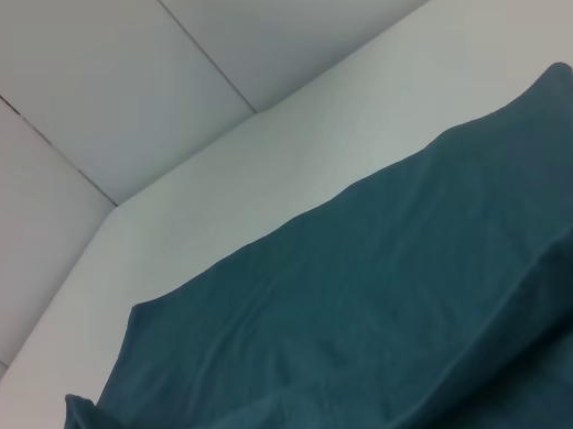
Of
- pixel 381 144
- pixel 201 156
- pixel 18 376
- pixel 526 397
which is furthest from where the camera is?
pixel 201 156

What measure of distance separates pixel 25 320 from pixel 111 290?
0.834 ft

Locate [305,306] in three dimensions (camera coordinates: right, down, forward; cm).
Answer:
(1.6, 7.6, 54.8)

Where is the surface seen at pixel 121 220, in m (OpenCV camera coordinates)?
(-0.292, 0.011, 1.174)

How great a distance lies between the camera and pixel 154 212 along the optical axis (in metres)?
1.063

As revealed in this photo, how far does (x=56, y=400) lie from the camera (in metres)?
0.777

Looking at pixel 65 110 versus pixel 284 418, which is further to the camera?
pixel 65 110

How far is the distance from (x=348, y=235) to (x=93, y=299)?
0.516 m

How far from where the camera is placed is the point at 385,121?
28.04 inches

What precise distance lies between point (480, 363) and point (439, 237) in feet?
0.498

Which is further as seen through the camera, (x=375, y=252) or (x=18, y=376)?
(x=18, y=376)

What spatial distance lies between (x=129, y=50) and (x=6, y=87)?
0.879 ft

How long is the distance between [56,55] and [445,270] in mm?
833

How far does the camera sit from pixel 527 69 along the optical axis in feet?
1.932

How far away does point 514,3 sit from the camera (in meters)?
0.708

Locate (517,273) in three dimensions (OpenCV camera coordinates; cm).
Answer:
(13.9, 3.6, 41.0)

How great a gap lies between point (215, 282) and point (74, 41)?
550mm

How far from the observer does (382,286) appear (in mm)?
495

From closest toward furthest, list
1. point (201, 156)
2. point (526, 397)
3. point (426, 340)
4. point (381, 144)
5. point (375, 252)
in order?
point (526, 397) → point (426, 340) → point (375, 252) → point (381, 144) → point (201, 156)

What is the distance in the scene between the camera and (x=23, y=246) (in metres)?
1.124

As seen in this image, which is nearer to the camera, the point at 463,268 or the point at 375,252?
the point at 463,268

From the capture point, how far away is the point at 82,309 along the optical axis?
3.167 feet

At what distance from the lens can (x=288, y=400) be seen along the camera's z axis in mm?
473
